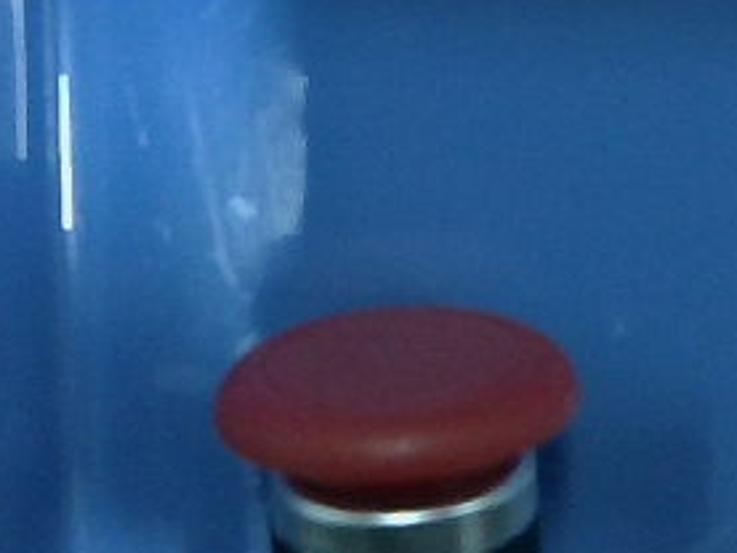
depth of the spot at pixel (554,22)
I need it in meters. Return JSON. -> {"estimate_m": 0.145}
Which of the spot at pixel (709,424) and the spot at pixel (458,384) is at the greater distance from the camera? Return JSON. -> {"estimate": "spot at pixel (709,424)"}
What's the z-distance of the spot at pixel (357,293) from the camera in meters? Return JSON. -> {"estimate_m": 0.155}
